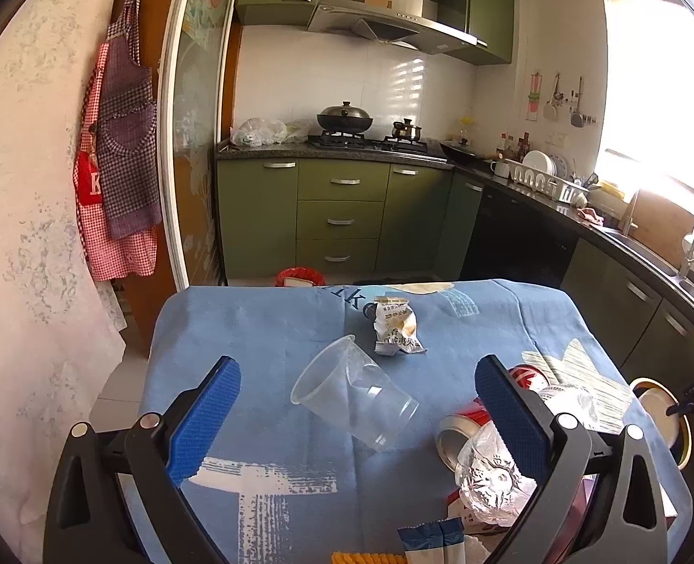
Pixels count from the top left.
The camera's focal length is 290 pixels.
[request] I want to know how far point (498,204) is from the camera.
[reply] 118.5 centimetres.
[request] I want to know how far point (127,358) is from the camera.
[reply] 100.5 centimetres.
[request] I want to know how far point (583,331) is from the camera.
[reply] 35.9 centimetres.
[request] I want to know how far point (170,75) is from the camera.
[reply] 48.6 centimetres.
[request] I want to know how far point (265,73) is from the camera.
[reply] 140.5 centimetres.
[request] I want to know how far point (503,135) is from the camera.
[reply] 149.4 centimetres.
